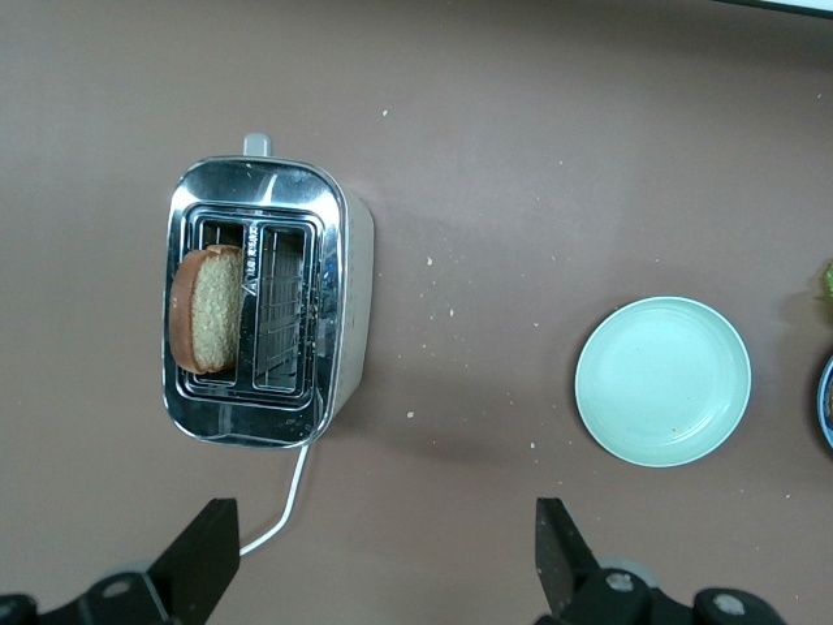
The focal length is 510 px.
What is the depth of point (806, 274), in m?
0.58
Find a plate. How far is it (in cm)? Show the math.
Location: (664, 371)
Edges: (575, 382), (750, 382)
Apparent size = 750 - 575 = 175 px
Actual size: about 19.8 cm
Distance from the camera = focal length * actual size / apparent size = 510 * 19.8 / 175 = 57.7 cm
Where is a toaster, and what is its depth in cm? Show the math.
Location: (302, 231)
Edges: (257, 445), (276, 160)
Apparent size = sqrt((276 - 257)^2 + (445 - 160)^2) = 286 px
Actual size: about 24.1 cm
Distance from the camera = focal length * actual size / apparent size = 510 * 24.1 / 286 = 43.0 cm
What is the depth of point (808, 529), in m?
0.60
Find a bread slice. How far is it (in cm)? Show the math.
Location: (203, 313)
Edges: (205, 249), (205, 371)
Apparent size = 371 - 249 = 122 px
Actual size: about 9.9 cm
Distance from the camera = focal length * actual size / apparent size = 510 * 9.9 / 122 = 41.4 cm
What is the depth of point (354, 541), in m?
0.63
